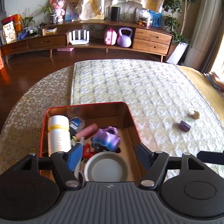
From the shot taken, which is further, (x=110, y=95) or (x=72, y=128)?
(x=110, y=95)

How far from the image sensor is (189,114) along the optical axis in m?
0.38

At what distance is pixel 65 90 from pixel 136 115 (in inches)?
9.37

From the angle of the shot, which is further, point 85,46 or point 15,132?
point 85,46

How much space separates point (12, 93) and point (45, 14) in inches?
47.03

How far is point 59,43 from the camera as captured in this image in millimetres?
1385

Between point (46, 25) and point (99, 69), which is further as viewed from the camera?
point (46, 25)

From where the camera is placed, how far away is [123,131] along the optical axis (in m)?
0.30

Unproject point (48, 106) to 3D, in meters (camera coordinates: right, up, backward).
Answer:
(-0.187, 0.018, -0.347)

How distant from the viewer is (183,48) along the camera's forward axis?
147.0 cm

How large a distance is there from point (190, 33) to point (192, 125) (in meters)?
1.84

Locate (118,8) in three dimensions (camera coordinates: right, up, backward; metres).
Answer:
(0.086, 1.347, -1.287)

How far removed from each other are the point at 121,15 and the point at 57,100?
172.3 centimetres

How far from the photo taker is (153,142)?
0.30 metres

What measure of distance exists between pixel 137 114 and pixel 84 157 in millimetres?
187

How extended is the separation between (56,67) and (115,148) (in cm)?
146.3

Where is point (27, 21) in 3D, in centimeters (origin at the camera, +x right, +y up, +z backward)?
(-126.0, 137.5, -126.7)

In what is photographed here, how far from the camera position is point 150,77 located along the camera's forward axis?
1.594ft

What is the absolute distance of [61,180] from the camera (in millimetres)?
59

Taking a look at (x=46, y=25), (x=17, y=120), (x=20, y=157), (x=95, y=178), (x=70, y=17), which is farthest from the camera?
(x=70, y=17)

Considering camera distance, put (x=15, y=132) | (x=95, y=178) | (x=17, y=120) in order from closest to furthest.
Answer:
(x=95, y=178)
(x=15, y=132)
(x=17, y=120)

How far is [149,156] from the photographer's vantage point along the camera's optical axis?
0.10 meters

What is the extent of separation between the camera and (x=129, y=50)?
5.619ft
